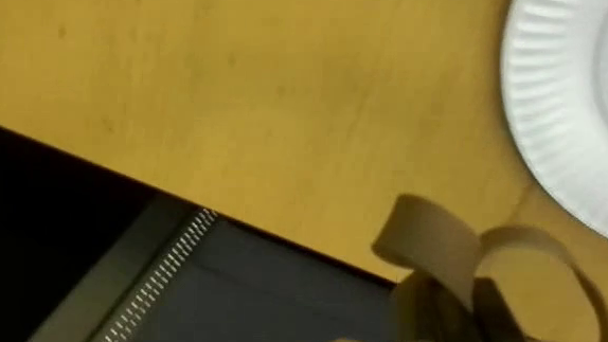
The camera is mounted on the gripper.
Give me the range from the camera to the table at pixel (x=127, y=27). 48.1 cm
The surface at (x=562, y=100) is less than 30 cm from camera, true? no
From this vantage point, how far off is the surface at (x=479, y=317)? 14.4 cm
